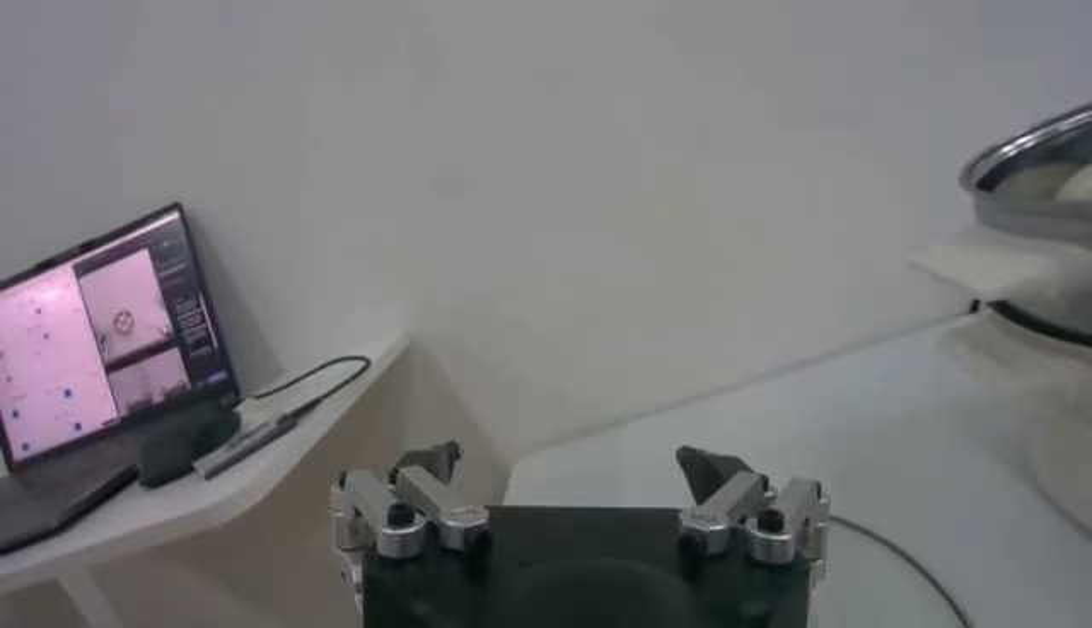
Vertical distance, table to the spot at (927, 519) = 0.0 cm
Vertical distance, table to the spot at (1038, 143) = 21.4 cm
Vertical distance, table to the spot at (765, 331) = 5.3 cm
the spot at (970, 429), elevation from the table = 0.0 cm
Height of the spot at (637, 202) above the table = 24.5 cm
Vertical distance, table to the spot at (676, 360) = 5.3 cm
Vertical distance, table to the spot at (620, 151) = 30.4 cm
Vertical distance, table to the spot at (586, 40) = 42.3 cm
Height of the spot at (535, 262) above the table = 22.4 cm
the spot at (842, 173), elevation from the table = 19.5 cm
